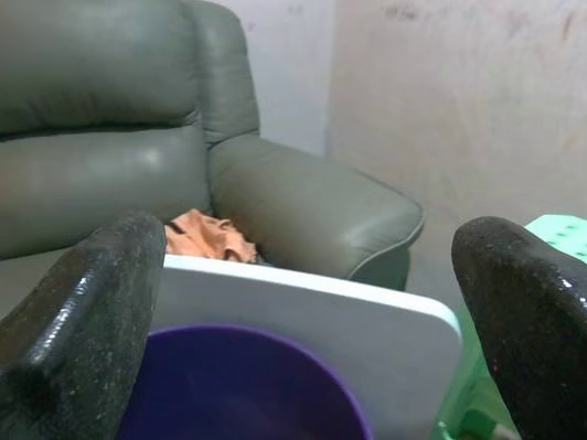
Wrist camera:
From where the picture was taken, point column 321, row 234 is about 78 cm away.
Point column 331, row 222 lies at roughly 79 cm from the camera.
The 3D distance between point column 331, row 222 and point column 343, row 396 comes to 44 cm.
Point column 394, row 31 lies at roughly 114 cm from the camera.
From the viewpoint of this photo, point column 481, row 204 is 98 cm away.
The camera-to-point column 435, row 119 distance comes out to 106 cm.
